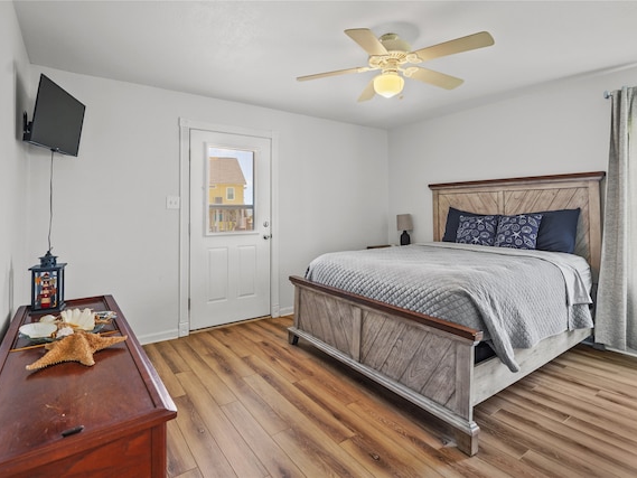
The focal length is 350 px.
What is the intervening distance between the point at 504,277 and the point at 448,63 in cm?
170

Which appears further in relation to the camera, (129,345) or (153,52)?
(153,52)

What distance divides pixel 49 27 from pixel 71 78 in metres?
0.73

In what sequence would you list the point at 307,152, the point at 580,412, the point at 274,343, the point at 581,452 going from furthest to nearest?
the point at 307,152 > the point at 274,343 > the point at 580,412 > the point at 581,452

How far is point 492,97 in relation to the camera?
142 inches

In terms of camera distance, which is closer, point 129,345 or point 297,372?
point 129,345

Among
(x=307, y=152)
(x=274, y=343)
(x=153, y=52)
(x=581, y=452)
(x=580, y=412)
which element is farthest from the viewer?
(x=307, y=152)

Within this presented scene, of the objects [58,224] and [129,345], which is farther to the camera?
[58,224]

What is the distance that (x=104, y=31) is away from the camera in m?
2.19

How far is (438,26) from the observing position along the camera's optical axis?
2.18 metres

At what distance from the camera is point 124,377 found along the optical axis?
3.60 ft

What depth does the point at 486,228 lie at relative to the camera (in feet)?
11.4

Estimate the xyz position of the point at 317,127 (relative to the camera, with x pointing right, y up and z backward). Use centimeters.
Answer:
(-2, 135, -426)

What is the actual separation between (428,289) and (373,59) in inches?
56.4

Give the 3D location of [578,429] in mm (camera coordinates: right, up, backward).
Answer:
(1378, -1012, -1924)

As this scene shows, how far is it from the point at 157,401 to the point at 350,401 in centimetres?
148

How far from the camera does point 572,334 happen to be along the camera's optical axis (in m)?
2.78

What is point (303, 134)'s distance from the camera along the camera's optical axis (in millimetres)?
4141

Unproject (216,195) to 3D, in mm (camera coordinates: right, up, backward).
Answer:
(-1035, 442, -3549)

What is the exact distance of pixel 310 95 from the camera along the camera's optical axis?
3.43 meters

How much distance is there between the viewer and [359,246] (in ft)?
15.5

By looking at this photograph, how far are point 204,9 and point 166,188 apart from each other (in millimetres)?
1686

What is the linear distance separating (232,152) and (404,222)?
231 cm
